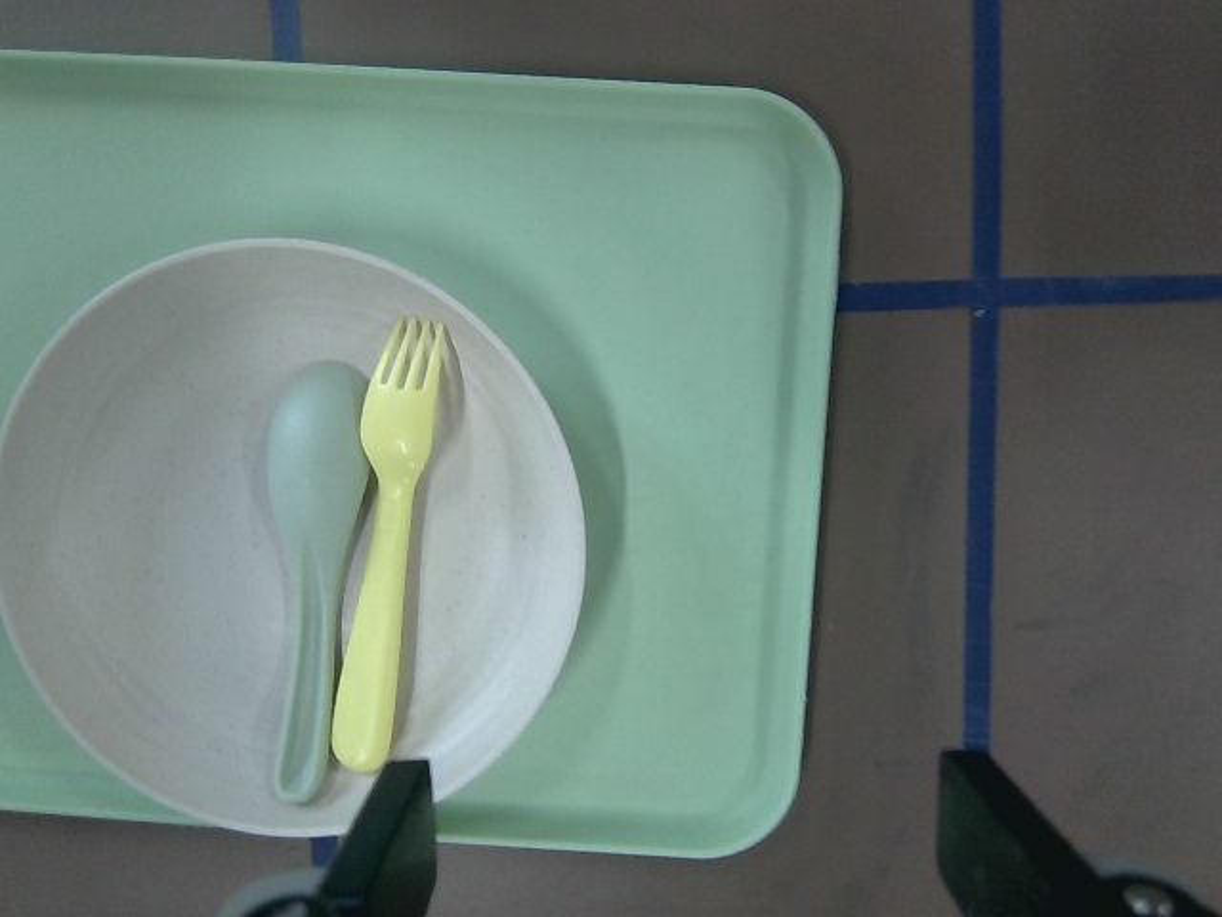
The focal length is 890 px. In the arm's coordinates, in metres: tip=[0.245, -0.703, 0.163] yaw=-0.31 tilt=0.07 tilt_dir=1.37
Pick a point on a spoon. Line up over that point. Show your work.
Spoon: pixel (316, 457)
Spot straight below the gripper: (656, 604)
Offset right in the picture ~ -0.118 m
Offset up in the picture ~ 0.057 m
Picture right, in the arm's axes = (cos(yaw), sin(yaw)) = (cos(-0.31), sin(-0.31)) = (0.952, -0.305)
Picture up, in the arm's axes = (-sin(yaw), cos(yaw)) = (0.305, 0.952)
Move = offset right * picture right + offset up * picture up = -0.118 * (0.952, -0.305) + 0.057 * (0.305, 0.952) = (-0.095, 0.090) m
Goal = tip + move = (0.245, -0.703) + (-0.095, 0.090) = (0.150, -0.613) m
Distance to move = sqrt((-0.095)**2 + 0.090**2) = 0.131 m
Lined up before moving (within 0.02 m)? 0.131 >= 0.02, so no
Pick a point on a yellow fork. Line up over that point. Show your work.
Yellow fork: pixel (401, 400)
Spot straight below the gripper: (656, 604)
Offset right in the picture ~ -0.084 m
Offset up in the picture ~ 0.076 m
Picture right, in the arm's axes = (cos(yaw), sin(yaw)) = (cos(-0.31), sin(-0.31)) = (0.952, -0.305)
Picture up, in the arm's axes = (-sin(yaw), cos(yaw)) = (0.305, 0.952)
Move = offset right * picture right + offset up * picture up = -0.084 * (0.952, -0.305) + 0.076 * (0.305, 0.952) = (-0.057, 0.098) m
Goal = tip + move = (0.245, -0.703) + (-0.057, 0.098) = (0.188, -0.605) m
Distance to move = sqrt((-0.057)**2 + 0.098**2) = 0.113 m
Lined up before moving (within 0.02 m)? 0.113 >= 0.02, so no
